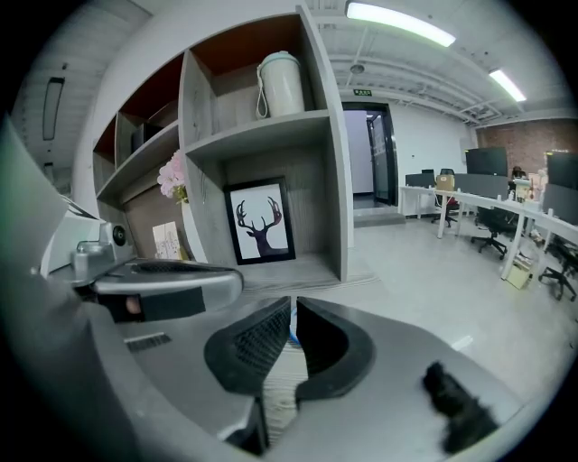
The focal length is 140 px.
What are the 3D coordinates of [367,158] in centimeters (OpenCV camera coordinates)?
(185.6, -181.8, 291.3)

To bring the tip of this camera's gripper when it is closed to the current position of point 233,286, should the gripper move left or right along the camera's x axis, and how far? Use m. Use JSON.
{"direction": "left", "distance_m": 0.040}

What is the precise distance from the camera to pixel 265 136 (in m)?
0.203

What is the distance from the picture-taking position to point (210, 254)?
24.5 centimetres

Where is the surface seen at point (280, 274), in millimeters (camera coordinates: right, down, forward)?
(-26, 92, 280)

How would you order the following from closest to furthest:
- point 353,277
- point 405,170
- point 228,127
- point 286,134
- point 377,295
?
1. point 377,295
2. point 286,134
3. point 353,277
4. point 228,127
5. point 405,170

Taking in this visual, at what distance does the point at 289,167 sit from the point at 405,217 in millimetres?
3399

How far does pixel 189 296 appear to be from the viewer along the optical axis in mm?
66

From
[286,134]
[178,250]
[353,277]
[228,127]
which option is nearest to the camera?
[286,134]

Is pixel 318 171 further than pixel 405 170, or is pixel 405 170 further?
pixel 405 170

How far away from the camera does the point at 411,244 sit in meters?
1.552

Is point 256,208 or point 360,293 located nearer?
point 360,293

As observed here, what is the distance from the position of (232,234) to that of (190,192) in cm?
14.6

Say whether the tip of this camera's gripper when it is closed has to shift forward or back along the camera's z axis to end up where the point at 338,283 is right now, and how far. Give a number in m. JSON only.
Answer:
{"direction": "forward", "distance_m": 0.121}

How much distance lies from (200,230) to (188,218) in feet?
0.324

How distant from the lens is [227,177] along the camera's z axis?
1.036 feet

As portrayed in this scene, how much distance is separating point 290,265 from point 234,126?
0.367 metres

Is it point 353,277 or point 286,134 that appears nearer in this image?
point 286,134

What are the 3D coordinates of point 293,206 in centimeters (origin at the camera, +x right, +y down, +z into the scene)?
(0.1, -6.1, 32.7)

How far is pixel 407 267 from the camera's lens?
1166 millimetres

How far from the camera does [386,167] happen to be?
2.516m

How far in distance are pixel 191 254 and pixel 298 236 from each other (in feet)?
1.214

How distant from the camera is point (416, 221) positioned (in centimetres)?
236.0

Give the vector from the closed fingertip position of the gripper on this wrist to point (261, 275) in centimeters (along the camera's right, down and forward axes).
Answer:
(-6.0, 4.4, 17.7)

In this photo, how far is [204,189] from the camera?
0.236m

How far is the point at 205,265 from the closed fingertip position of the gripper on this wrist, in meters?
0.076

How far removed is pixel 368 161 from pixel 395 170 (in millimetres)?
761
